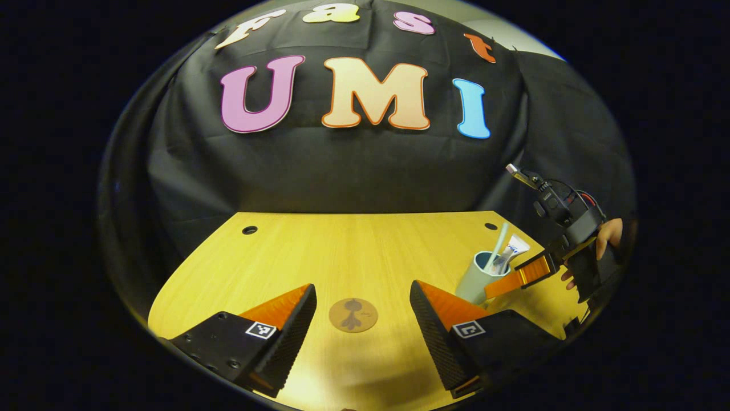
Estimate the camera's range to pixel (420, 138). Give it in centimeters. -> Its depth is about 54.0cm.
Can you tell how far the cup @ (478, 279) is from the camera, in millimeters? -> 242mm from the camera.
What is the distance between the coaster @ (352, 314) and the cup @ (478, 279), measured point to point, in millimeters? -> ~218mm
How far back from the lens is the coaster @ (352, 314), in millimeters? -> Close to 253mm.
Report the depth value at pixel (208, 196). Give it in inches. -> About 18.8in.
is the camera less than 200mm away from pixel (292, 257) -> Nope.
